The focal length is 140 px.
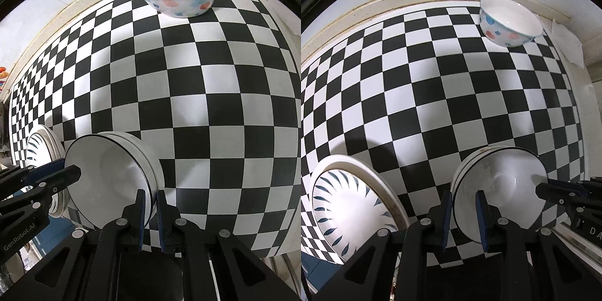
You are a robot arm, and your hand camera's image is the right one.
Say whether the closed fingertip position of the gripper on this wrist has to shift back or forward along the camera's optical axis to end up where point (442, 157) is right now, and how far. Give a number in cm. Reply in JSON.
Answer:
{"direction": "forward", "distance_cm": 9.0}

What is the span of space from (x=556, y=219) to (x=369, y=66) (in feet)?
1.748

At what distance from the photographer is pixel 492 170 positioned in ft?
0.591

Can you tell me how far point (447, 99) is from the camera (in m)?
0.216

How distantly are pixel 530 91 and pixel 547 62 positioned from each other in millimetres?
121

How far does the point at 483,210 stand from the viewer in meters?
0.086

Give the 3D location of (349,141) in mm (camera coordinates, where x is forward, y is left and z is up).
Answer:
(202, 181, 17)

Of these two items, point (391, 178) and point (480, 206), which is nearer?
point (480, 206)

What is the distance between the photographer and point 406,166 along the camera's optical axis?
0.703 ft

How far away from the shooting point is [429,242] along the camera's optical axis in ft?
0.210

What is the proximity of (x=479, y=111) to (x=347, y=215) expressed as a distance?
30.9cm

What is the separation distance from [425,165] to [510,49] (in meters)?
0.285

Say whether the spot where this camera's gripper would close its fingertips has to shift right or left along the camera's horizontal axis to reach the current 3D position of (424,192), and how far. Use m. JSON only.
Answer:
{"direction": "left", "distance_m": 0.054}

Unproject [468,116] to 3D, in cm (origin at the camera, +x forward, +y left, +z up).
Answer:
(22.0, -2.6, 5.5)

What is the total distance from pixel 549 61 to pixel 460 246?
1.520 feet

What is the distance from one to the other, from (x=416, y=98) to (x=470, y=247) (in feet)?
0.949

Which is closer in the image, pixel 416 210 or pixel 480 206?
pixel 480 206

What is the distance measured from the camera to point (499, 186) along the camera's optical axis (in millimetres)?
179

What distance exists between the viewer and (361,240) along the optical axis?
0.193m

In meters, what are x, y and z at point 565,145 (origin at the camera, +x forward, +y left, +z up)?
(0.239, -0.253, 0.014)

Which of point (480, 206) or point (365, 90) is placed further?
point (365, 90)

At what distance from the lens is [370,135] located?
0.677 ft

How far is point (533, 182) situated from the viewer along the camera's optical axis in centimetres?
15.3

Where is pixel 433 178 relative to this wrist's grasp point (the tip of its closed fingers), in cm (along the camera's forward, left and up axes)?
(9.0, 3.8, -0.3)

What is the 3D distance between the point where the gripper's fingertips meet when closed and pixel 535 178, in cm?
9.8
